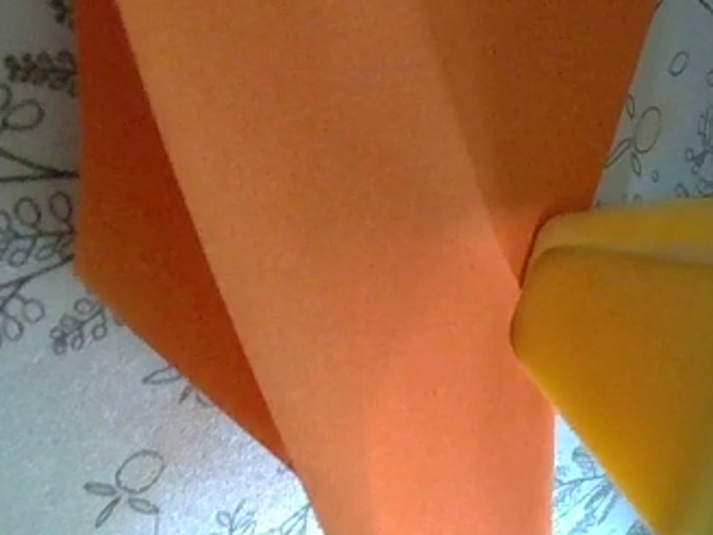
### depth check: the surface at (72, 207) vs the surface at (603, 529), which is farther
surface at (603, 529)

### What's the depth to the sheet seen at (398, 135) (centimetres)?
10.9

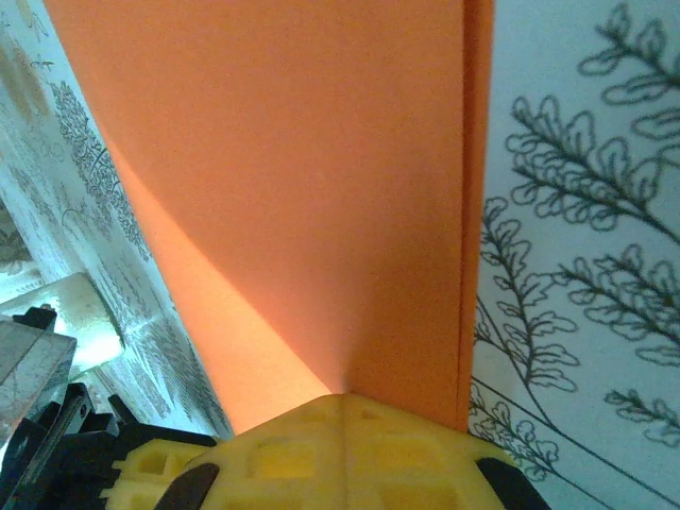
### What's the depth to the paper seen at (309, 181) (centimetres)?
6.9

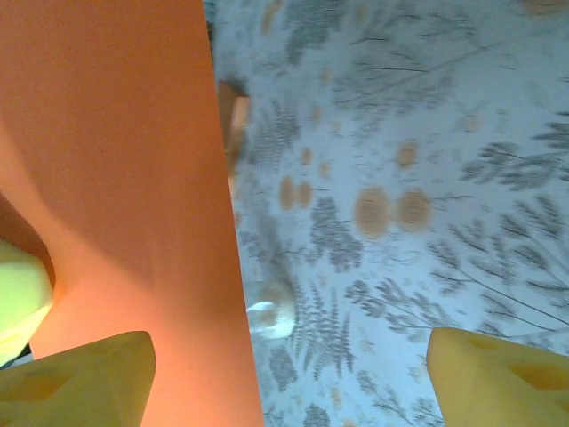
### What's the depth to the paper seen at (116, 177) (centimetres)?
11.0

